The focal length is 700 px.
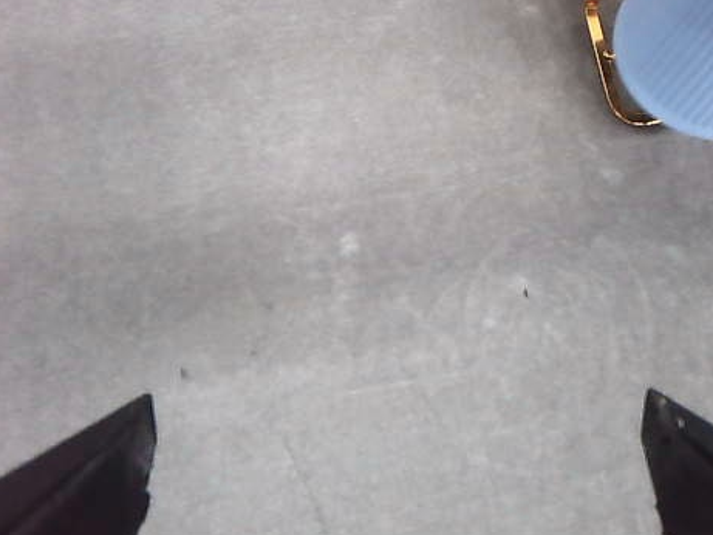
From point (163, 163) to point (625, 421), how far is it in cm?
22.7

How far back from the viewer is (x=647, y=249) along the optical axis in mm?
312

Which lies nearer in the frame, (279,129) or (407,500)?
(407,500)

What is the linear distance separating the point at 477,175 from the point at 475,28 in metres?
0.074

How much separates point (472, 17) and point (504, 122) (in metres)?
0.055

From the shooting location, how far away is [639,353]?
302mm

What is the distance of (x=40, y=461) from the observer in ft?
0.341

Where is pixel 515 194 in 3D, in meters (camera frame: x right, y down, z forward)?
(0.072, -0.033, 0.315)

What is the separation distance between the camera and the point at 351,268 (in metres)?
0.304

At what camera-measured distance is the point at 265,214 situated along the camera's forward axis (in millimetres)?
307

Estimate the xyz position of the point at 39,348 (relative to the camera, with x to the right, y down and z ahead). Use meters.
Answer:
(-0.126, 0.032, 0.291)

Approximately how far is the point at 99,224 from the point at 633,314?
0.765 feet

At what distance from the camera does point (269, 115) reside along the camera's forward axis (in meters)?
0.317

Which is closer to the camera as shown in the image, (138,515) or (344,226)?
(138,515)

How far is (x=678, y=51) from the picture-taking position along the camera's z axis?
251mm

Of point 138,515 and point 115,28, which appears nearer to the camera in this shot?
point 138,515

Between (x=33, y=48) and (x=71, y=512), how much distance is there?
0.274 meters

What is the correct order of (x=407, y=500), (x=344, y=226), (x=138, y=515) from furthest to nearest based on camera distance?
1. (x=344, y=226)
2. (x=407, y=500)
3. (x=138, y=515)

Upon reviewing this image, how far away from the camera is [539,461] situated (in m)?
0.291

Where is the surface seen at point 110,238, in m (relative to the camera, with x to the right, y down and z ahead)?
(-0.102, -0.012, 0.302)

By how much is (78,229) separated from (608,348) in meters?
0.231

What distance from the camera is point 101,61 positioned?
31.8 centimetres

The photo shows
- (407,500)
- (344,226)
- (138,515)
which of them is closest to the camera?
(138,515)
